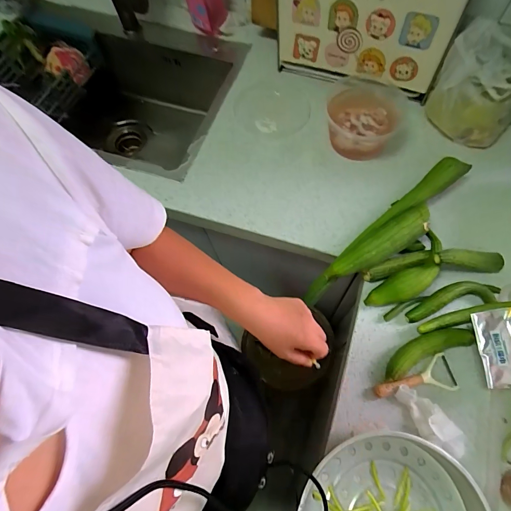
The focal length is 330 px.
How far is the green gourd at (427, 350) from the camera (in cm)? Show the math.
Opposite edges: (384, 374), (472, 331)
True span ~ 16.4 cm
Span in the image = sqrt((472 - 384)**2 + (374 - 331)**2) = 98 px
Distance = focal length * true span / span in the image = 330 * 16.4 / 98 = 55.2 cm
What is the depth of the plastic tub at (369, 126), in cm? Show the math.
Opposite edges: (361, 83), (361, 160)
True span ~ 16.8 cm
Span in the image = 160 - 83 = 77 px
Distance = focal length * true span / span in the image = 330 * 16.8 / 77 = 72.0 cm
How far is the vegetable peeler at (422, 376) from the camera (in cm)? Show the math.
Opposite edges: (374, 396), (448, 364)
True span ~ 13.1 cm
Span in the image = sqrt((448 - 374)**2 + (396 - 364)**2) = 81 px
Distance = focal length * true span / span in the image = 330 * 13.1 / 81 = 53.4 cm
